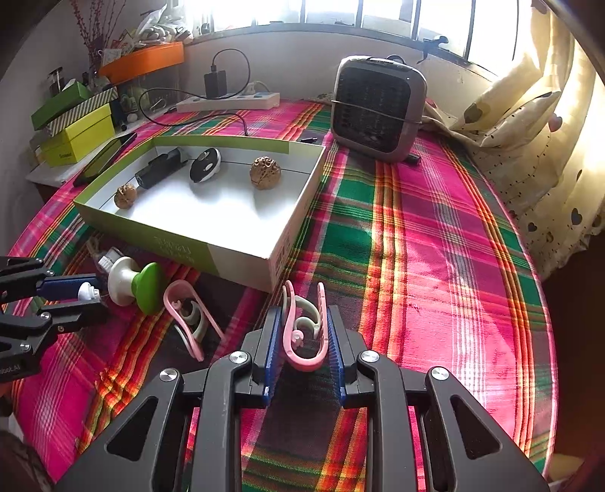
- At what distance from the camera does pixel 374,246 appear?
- 0.174 m
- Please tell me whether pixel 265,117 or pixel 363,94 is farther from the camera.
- pixel 265,117
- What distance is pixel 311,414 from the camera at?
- 0.100 m
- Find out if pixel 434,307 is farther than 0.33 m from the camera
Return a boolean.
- false
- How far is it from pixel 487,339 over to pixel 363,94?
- 0.283 m
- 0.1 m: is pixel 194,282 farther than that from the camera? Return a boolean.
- true
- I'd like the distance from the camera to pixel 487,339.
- 0.123 m
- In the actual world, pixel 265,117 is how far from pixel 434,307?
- 0.392 m
